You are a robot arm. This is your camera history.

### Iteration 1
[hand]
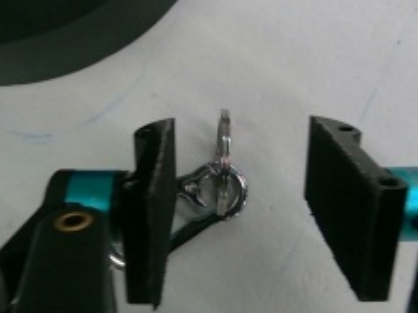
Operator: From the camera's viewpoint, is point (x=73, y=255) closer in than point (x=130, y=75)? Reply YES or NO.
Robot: YES
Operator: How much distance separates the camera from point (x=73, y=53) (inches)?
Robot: I'd estimate 4.9 in.
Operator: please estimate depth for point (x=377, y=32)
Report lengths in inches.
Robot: Point (x=377, y=32) sits about 5.6 in away.

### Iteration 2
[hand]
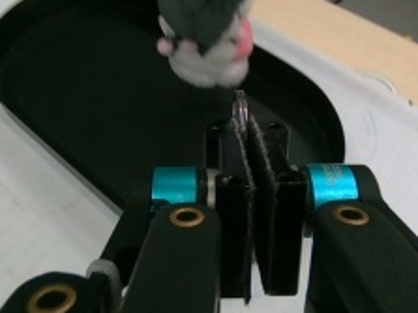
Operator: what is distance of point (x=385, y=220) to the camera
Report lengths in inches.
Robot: 2.8 in or so.
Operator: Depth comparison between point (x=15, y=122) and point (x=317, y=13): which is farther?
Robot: My answer is point (x=317, y=13).
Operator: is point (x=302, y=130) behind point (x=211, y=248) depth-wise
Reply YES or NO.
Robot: YES
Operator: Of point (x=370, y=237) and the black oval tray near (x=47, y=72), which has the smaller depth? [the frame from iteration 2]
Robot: It looks like point (x=370, y=237) is nearer.

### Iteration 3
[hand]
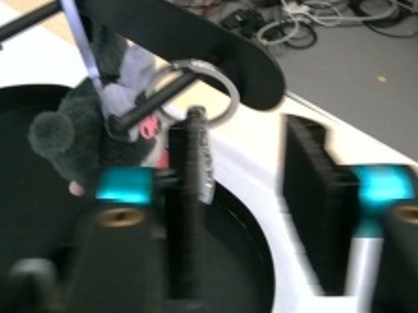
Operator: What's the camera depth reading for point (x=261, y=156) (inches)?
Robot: It's 13.1 in away.
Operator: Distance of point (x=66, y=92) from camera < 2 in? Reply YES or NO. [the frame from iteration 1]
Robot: NO
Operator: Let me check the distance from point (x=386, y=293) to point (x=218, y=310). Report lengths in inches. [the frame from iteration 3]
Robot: roughly 8.3 in
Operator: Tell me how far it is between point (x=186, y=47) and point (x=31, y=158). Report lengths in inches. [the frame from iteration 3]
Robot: Approximately 9.8 in.
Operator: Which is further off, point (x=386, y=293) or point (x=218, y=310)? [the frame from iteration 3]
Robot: Point (x=218, y=310).
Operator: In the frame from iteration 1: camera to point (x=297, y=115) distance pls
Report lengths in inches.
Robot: Point (x=297, y=115) sits about 5.4 in away.
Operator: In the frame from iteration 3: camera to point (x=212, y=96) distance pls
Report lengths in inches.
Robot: It's about 14.8 in away.
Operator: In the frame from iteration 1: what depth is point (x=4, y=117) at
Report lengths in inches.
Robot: 5.3 in or so.
